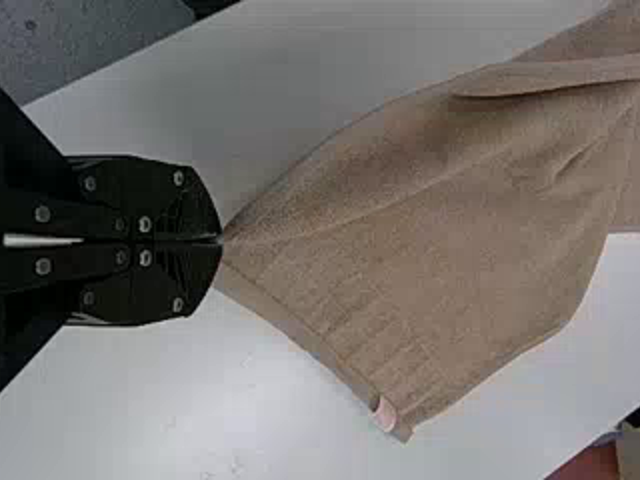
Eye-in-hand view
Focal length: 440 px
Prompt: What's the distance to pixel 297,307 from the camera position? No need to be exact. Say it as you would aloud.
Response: thirteen inches

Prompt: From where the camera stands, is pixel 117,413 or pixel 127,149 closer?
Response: pixel 127,149

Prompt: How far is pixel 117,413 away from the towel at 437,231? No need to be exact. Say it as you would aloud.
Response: ten inches

